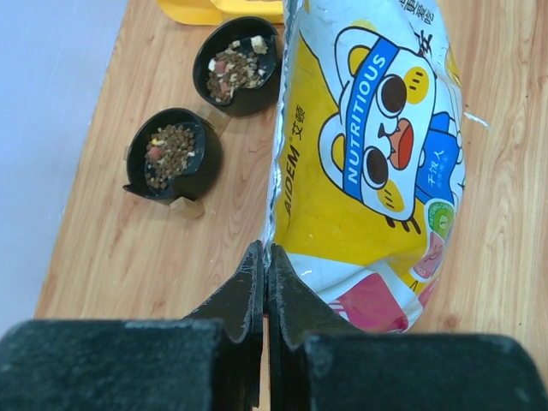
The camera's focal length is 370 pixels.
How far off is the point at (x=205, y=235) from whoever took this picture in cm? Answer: roughly 48.8 cm
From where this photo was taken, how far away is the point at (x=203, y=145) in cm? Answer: roughly 45.9 cm
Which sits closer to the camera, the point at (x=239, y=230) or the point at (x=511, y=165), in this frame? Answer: the point at (x=511, y=165)
